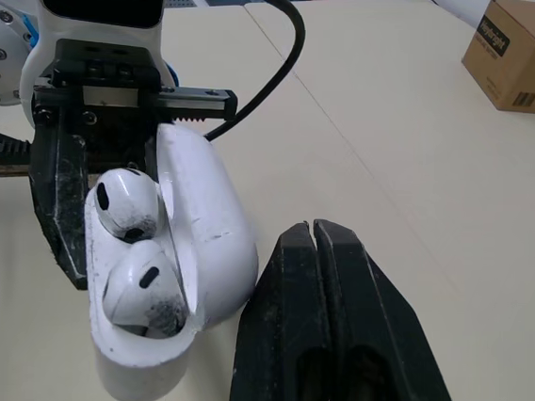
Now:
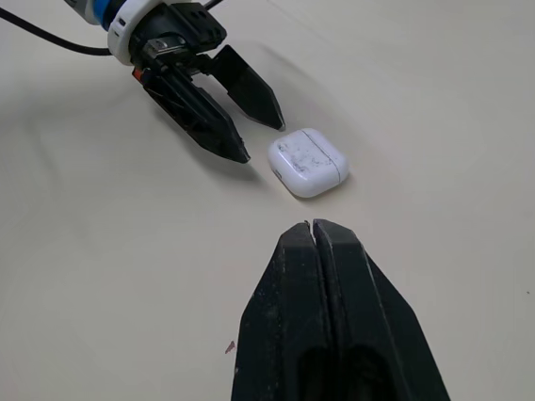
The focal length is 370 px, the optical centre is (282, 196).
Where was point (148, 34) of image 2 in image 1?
moved
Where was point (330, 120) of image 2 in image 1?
hidden
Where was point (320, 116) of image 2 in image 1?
hidden
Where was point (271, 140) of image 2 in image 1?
hidden
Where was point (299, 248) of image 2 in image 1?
on the gripper
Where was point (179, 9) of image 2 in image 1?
moved
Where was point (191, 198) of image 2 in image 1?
hidden
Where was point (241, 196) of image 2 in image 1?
hidden
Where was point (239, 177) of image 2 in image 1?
hidden
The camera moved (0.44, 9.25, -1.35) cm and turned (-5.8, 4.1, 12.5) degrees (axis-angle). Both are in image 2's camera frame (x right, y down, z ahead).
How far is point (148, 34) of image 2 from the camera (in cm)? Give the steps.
In image 1: it moved, so can't triangulate
Depth ~ 22.6 cm
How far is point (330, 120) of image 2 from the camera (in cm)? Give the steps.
In image 1: hidden, so can't triangulate
Depth ~ 29.2 cm
